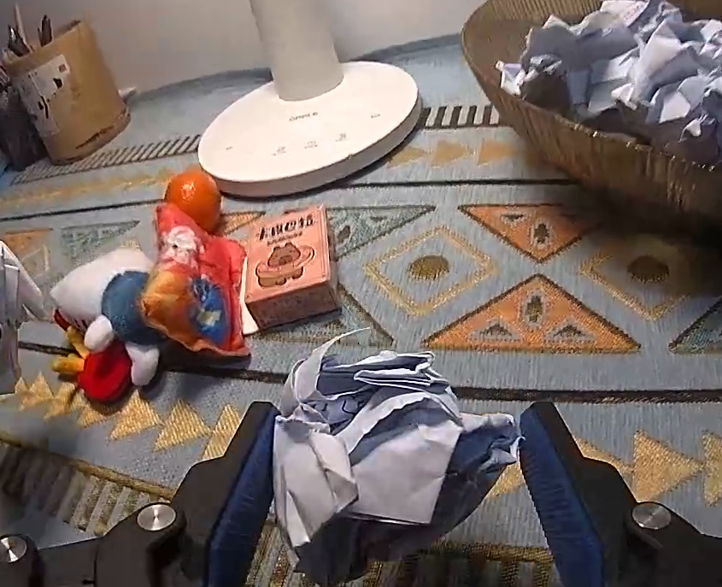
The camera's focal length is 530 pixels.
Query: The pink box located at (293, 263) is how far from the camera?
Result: 238 millimeters
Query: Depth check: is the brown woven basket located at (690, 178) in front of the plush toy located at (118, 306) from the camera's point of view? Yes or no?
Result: yes
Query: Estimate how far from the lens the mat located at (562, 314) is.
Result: 207 millimeters
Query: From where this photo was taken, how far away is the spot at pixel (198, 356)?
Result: 241 millimeters
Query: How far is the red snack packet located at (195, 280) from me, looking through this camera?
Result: 224 millimeters
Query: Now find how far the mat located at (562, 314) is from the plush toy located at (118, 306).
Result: 195 millimeters
